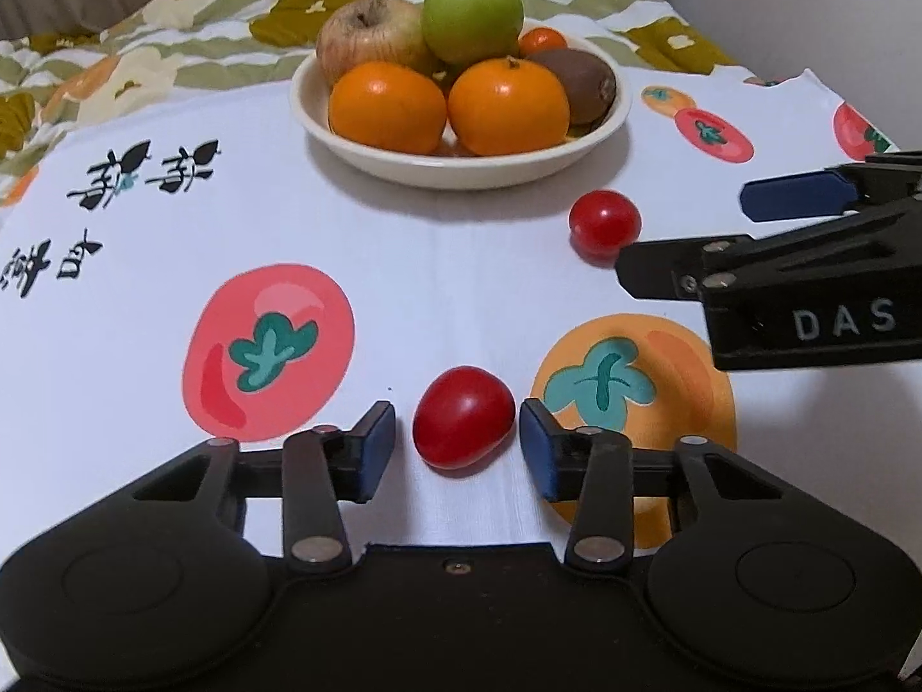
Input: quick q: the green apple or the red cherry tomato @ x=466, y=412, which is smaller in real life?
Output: the red cherry tomato
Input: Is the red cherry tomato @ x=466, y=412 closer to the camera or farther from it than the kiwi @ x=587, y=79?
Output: closer
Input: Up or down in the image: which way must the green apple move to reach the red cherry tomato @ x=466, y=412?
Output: down
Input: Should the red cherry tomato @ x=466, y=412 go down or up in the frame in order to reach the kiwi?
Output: up
